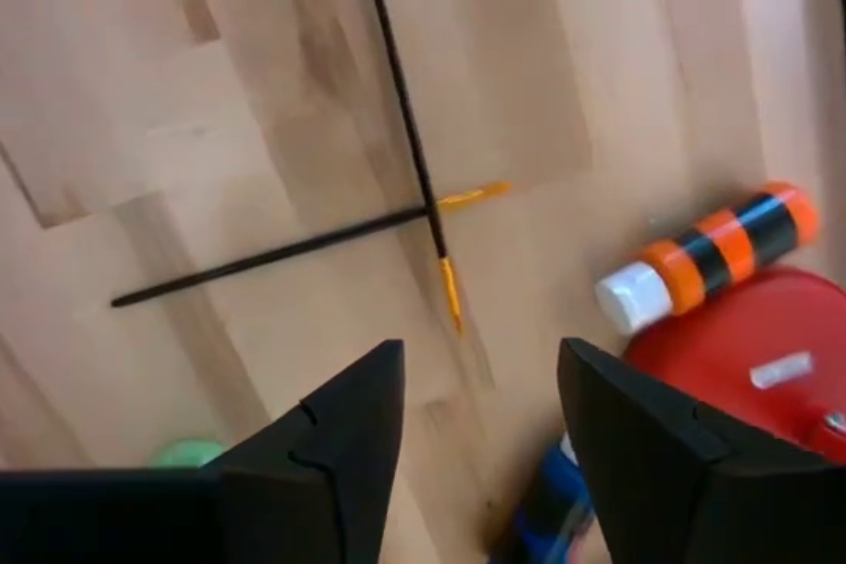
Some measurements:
How far in the gripper's pointing direction does the orange-banded bottle at 708,251 lie beyond the fingertips, in centimetres? Format: JSON
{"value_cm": 11.5}
How far forward, along the gripper's axis, is the blue bottle at 550,494 from the tips of the jaws, in centimetres? Format: JSON
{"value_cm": 9.1}
Please report the left/right offset of the blue bottle at 550,494 from the gripper. (in centimetres) Format: JSON Count right as positive.
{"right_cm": 3.8}
